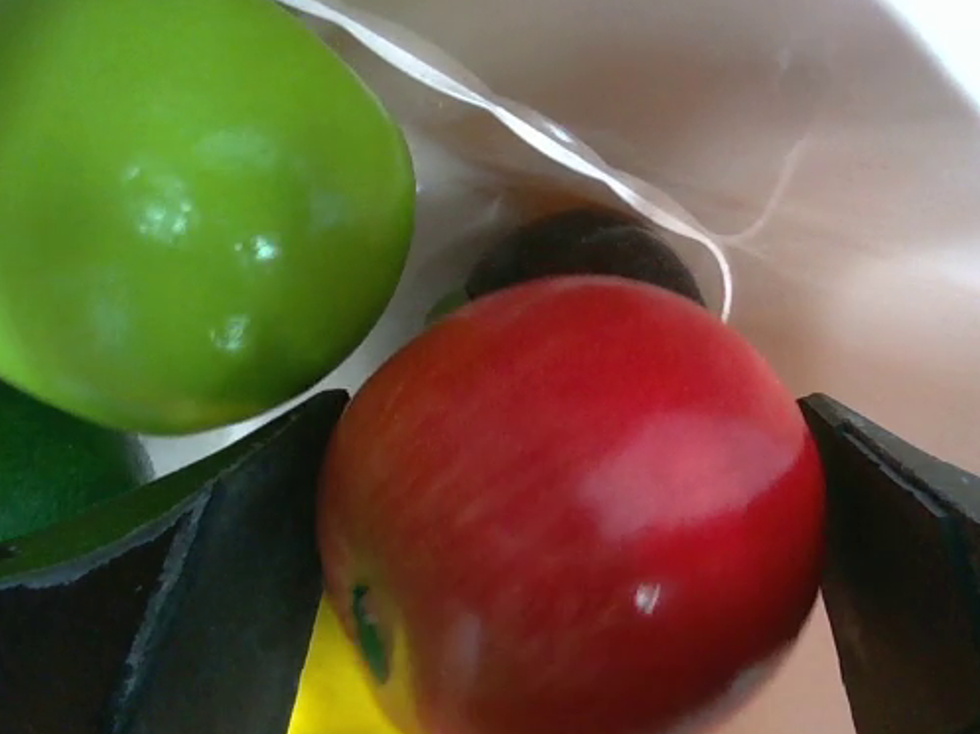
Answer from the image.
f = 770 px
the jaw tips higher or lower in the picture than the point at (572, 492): higher
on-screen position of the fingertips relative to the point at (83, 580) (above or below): above
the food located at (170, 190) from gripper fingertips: 0.080 meters
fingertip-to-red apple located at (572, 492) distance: 0.057 meters
